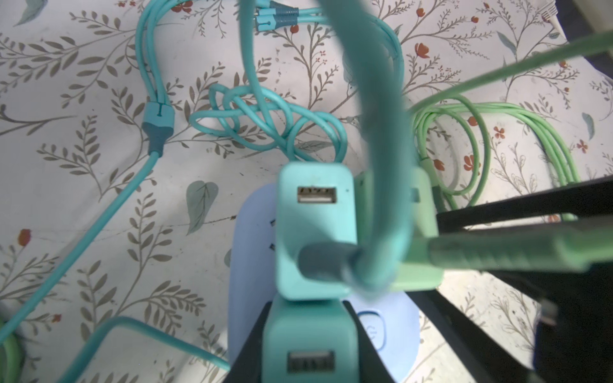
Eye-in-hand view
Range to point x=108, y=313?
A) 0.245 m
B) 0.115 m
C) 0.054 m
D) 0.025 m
B
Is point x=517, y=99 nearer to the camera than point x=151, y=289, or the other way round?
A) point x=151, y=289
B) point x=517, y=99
A
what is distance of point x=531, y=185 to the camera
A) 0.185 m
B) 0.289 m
A
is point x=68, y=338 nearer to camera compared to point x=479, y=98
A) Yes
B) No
A
